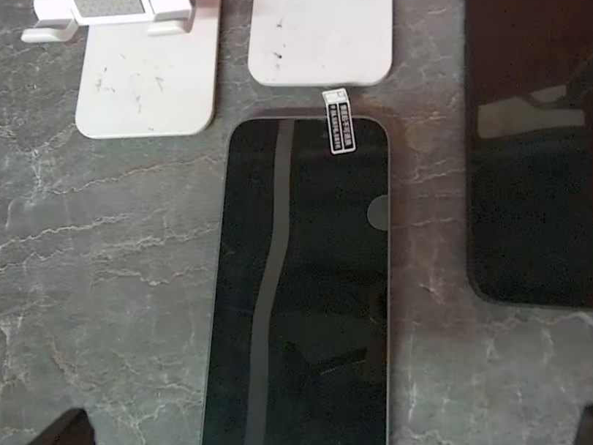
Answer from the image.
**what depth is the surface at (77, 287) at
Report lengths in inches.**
8.9 inches from the camera.

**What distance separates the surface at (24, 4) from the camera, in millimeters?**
Its depth is about 257 millimeters.

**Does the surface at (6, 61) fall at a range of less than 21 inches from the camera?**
yes

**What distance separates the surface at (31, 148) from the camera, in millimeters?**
About 242 millimeters from the camera.

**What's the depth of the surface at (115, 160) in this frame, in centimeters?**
Depth: 23.4 centimeters.

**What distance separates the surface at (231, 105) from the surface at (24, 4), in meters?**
Estimated: 0.128 meters.

